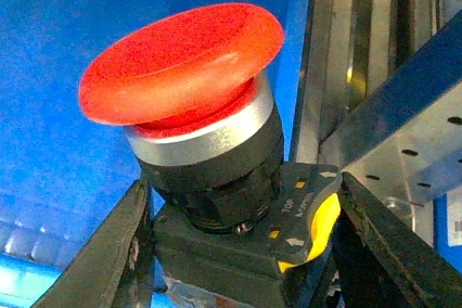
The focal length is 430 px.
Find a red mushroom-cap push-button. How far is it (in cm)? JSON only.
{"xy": [179, 61], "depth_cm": 6.8}
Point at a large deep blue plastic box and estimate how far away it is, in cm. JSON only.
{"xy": [23, 46], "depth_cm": 43.2}
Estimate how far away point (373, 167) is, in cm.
35.2
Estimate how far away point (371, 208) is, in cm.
8.0
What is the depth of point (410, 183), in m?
0.364
